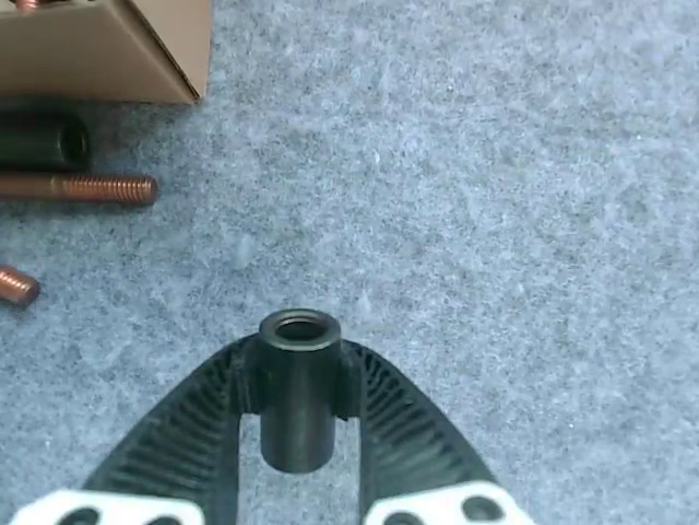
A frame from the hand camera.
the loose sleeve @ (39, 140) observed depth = 155 millimetres
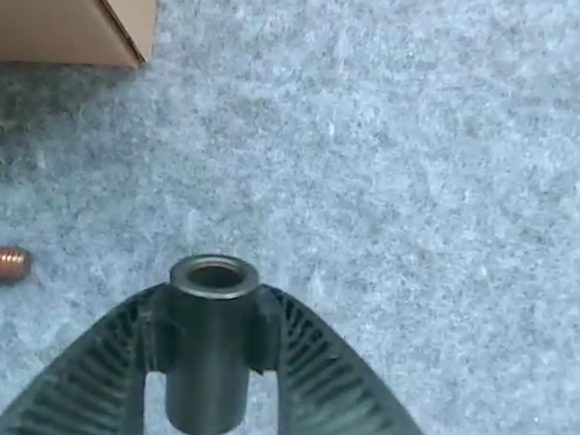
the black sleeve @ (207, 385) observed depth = 117 millimetres
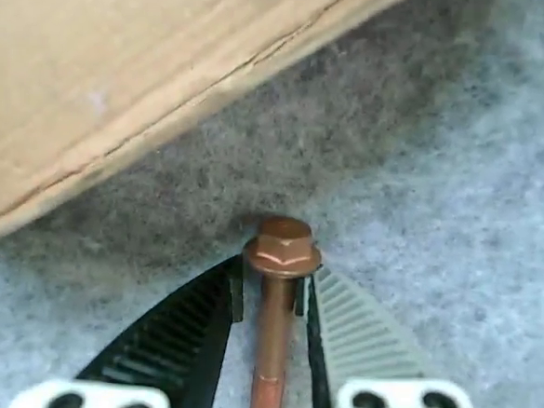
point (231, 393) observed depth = 124 millimetres
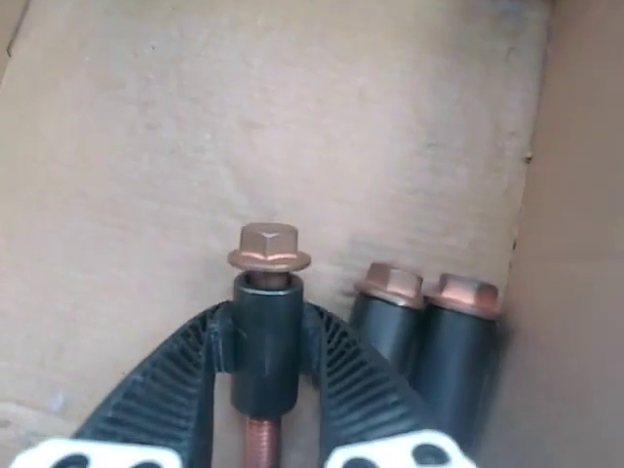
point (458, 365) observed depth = 123 millimetres
